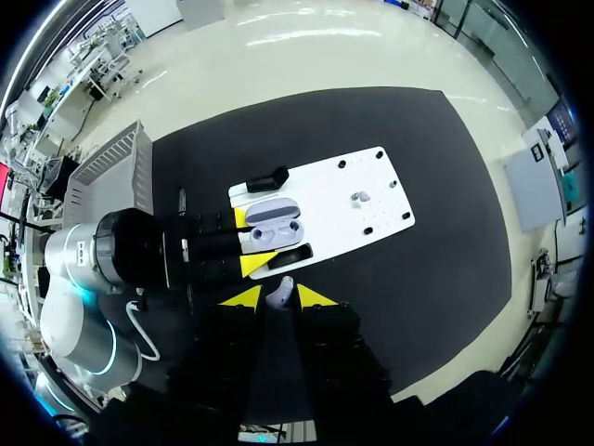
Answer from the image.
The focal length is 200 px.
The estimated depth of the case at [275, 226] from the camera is 17.2cm.
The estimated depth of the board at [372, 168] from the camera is 31.9cm.
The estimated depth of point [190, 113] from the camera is 133.6cm.
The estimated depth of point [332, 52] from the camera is 141.3cm.
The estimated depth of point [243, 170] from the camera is 33.5cm.
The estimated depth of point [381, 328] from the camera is 26.3cm.
